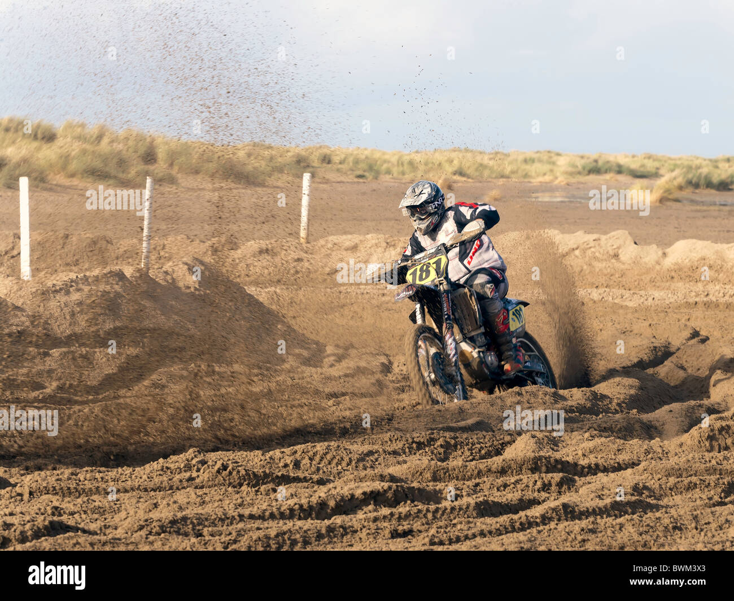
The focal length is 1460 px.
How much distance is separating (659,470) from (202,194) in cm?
3052

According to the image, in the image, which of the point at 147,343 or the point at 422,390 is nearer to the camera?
the point at 422,390

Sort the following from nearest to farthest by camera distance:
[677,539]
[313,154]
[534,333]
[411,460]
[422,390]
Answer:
1. [677,539]
2. [411,460]
3. [422,390]
4. [534,333]
5. [313,154]

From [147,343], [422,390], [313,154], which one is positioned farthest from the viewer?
[313,154]

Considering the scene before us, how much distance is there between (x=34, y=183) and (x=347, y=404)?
2536 cm

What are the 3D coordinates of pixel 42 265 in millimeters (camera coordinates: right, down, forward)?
(-4780, -519, 21406)

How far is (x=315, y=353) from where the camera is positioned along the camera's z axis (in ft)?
63.0

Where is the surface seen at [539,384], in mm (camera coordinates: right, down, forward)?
(1808, 879, 15258)

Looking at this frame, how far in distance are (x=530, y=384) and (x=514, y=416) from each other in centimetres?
245

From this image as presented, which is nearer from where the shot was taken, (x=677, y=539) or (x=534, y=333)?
(x=677, y=539)

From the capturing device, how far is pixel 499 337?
14367 mm

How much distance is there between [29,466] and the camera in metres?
9.62

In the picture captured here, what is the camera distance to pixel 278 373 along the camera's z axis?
16219 millimetres

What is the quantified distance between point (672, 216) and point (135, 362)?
41252mm

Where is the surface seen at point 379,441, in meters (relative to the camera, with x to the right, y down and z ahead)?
(0.09, 1.06, 10.95)

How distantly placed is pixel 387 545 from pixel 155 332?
31.7 ft

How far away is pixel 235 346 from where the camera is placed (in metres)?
17.5

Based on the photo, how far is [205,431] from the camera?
38.0 ft

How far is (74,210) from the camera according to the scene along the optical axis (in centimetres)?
3578

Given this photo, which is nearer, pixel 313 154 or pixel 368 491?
pixel 368 491

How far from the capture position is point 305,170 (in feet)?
176

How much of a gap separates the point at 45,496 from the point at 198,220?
2960 cm

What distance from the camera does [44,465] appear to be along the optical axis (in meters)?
9.68
